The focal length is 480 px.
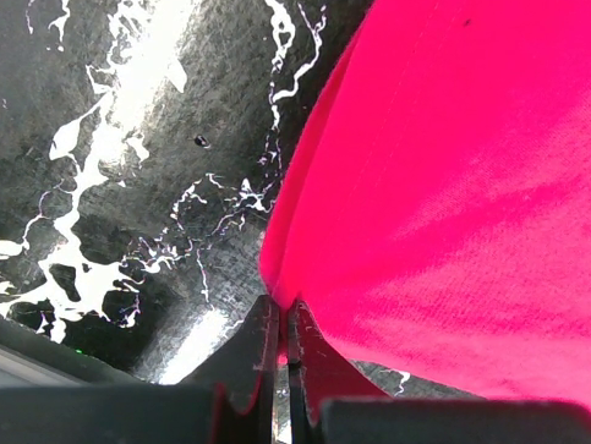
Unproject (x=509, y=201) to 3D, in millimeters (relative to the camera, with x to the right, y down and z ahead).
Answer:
(68, -6, 151)

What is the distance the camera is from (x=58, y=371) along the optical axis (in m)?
0.198

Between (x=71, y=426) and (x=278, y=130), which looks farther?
(x=278, y=130)

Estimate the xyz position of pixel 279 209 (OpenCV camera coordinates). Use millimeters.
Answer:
(-5, -4, 150)

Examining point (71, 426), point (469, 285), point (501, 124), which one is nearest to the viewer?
point (71, 426)

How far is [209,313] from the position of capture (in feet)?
0.585

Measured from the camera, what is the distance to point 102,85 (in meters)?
0.140

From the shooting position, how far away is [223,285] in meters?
0.172

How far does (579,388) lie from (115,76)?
8.00 inches

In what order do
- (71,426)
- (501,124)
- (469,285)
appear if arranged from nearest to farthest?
(71,426) → (501,124) → (469,285)

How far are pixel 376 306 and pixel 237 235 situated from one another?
0.054 meters

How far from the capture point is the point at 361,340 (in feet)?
0.565

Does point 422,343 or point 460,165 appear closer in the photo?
point 460,165

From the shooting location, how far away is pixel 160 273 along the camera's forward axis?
171 millimetres

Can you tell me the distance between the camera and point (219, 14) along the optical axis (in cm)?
13.1

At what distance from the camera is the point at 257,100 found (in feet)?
0.463

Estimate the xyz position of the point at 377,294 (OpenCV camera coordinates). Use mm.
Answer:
(28, 25, 164)

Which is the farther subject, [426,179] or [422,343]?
[422,343]

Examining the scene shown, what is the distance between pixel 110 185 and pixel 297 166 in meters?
0.062

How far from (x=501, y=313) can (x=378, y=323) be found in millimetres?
43

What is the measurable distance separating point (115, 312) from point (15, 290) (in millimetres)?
38

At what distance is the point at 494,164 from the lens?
14.6 centimetres
